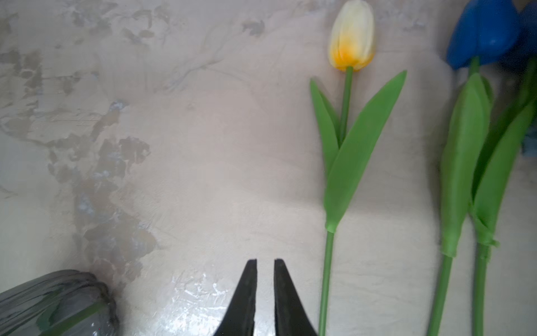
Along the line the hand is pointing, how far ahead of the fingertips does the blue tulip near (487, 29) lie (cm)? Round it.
approximately 8cm
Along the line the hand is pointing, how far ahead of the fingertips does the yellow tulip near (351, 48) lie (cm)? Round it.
approximately 10cm
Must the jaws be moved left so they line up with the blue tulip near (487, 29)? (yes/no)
no
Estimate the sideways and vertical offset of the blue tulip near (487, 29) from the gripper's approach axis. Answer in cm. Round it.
right 15cm and up 11cm
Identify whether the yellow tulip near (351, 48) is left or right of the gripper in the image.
right
